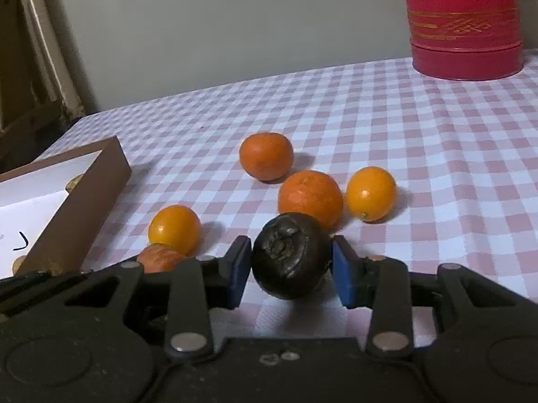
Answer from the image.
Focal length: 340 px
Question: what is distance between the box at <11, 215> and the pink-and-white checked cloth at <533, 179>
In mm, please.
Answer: ~533 millimetres

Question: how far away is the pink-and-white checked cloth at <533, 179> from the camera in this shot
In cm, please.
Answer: Around 19 centimetres.

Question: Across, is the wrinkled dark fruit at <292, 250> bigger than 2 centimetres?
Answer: Yes

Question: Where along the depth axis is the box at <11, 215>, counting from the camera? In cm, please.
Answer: Somewhere near 32 centimetres.

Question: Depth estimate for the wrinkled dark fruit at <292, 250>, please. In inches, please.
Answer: It's roughly 5 inches from the lens.

